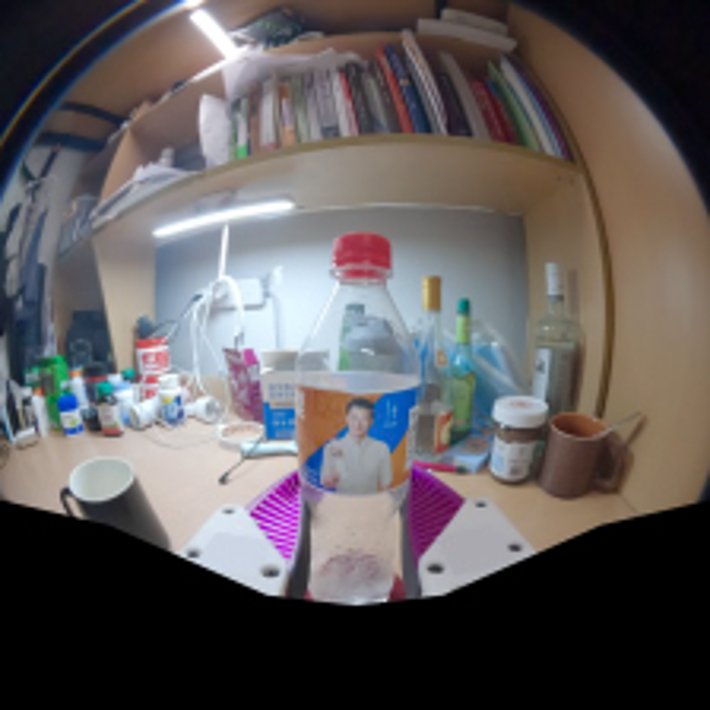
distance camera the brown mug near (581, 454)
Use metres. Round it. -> about 0.23 m
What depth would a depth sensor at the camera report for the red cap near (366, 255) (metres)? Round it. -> about 0.10 m
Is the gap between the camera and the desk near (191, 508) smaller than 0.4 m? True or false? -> true
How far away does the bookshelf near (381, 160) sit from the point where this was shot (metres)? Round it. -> about 0.34 m
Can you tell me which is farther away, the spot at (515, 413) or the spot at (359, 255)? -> the spot at (515, 413)
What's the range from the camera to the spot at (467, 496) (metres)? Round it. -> about 0.31 m
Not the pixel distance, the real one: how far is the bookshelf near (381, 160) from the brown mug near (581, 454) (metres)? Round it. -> about 0.49 m
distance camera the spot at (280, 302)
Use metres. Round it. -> about 0.73 m
